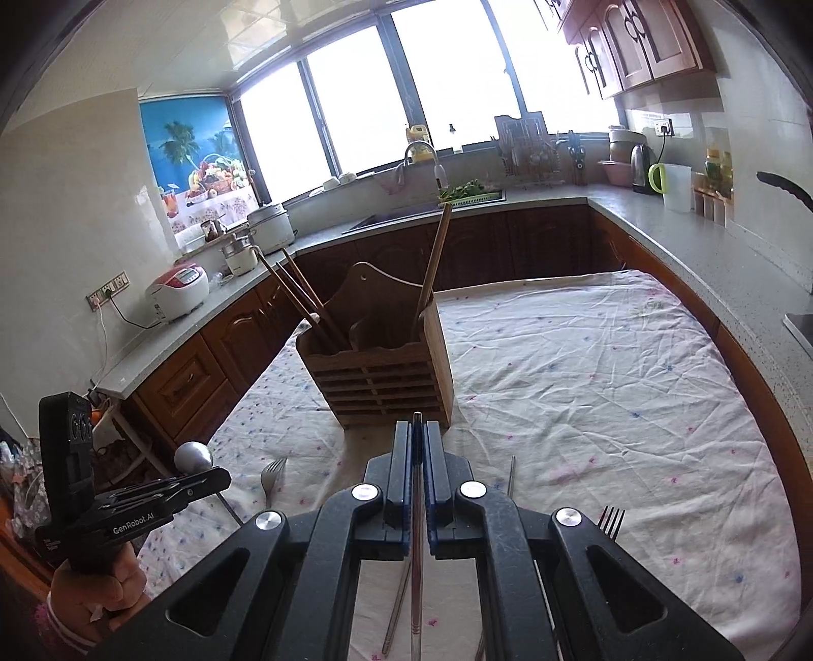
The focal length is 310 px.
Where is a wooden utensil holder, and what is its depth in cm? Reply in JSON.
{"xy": [385, 380], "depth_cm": 32.5}
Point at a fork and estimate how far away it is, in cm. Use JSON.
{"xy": [611, 519], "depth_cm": 19.8}
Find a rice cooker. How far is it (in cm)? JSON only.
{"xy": [182, 288], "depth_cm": 104.2}
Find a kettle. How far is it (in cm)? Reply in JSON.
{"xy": [642, 159], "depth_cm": 86.2}
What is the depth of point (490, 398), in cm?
36.7
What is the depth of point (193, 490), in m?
0.170
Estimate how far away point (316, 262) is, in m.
1.507
